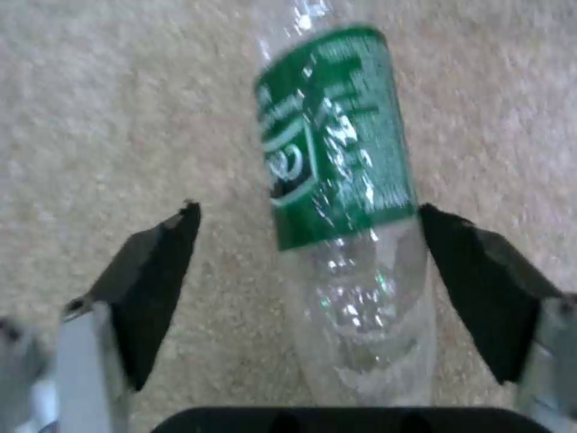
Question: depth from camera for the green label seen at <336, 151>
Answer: 10.6 centimeters.

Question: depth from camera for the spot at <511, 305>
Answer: 8.5 centimeters.

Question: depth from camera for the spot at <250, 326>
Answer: 14.3 centimeters.

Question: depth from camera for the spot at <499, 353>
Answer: 9.0 centimeters.

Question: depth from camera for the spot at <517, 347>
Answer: 8.4 centimeters.

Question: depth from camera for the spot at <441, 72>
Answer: 16.8 centimeters.

